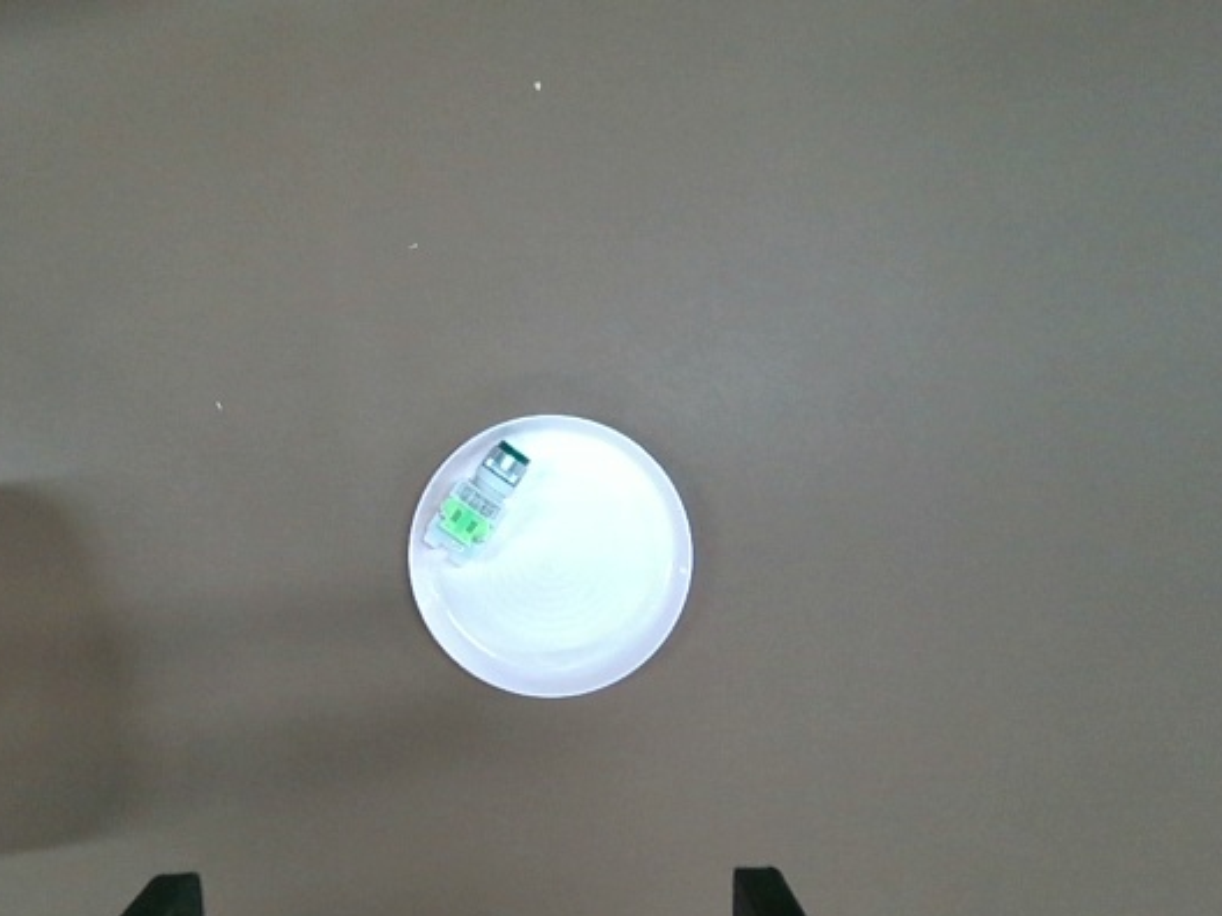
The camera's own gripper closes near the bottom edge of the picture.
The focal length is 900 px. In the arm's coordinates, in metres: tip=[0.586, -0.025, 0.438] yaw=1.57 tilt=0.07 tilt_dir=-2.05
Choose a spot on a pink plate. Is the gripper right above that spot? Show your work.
Pink plate: at (571, 613)
Spot straight below the gripper: (547, 594)
Offset right in the image ≈ 0.016 m
Offset up in the image ≈ -0.013 m
Image right, in the arm's axes = (cos(yaw), sin(yaw)) = (cos(1.57), sin(1.57)) = (0.001, 1.000)
Image up, in the arm's axes = (-sin(yaw), cos(yaw)) = (-1.000, 0.001)
Move = offset right × image right + offset up × image up = 0.016 × (0.001, 1.000) + (-0.013) × (-1.000, 0.001) = (0.013, 0.016) m
New position = tip + move = (0.586, -0.025) + (0.013, 0.016) = (0.599, -0.009) m
Length of the move = √(0.013² + 0.016²) = 0.021 m
Lined up (within 0.02 m)? 0.021 ≥ 0.02, so no
